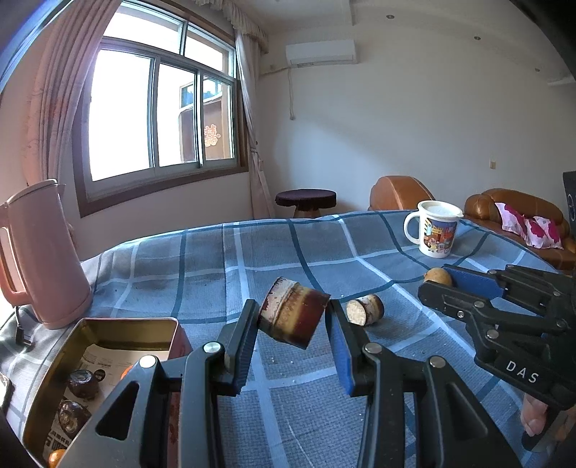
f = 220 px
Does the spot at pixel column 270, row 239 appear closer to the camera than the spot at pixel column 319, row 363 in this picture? No
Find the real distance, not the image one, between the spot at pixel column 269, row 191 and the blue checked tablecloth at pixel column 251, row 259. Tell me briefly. Best guess: 2.42 m.
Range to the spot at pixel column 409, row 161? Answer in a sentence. The depth is 2.11 m.
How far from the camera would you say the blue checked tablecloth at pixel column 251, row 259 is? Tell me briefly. 0.37 m or so.
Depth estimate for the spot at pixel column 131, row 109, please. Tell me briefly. About 0.92 m from the camera.
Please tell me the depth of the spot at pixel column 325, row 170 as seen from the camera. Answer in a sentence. The spot at pixel column 325, row 170 sits about 2.43 m away.
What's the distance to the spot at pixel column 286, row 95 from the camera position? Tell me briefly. Looks like 2.17 m.
